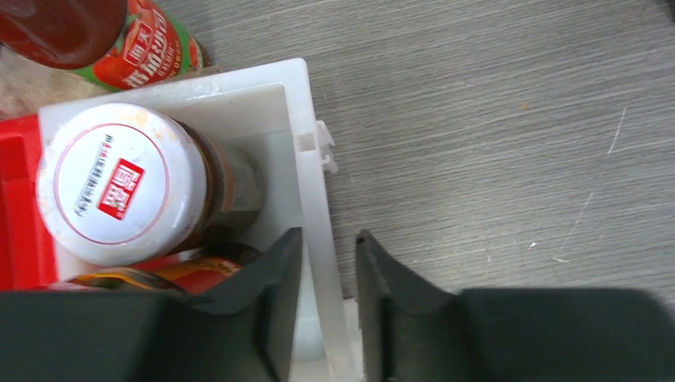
What's the remaining forward stroke to the white bin near [247, 105] (cm)? Tell me briefly.
Approx. 4.8cm.
how far r the fingers from the white-lidded jar near [142, 183]
Give it in cm. Tell me briefly.
7.4cm.
From the wrist camera view, is the white bin near [247, 105] on the gripper's left side?
Yes
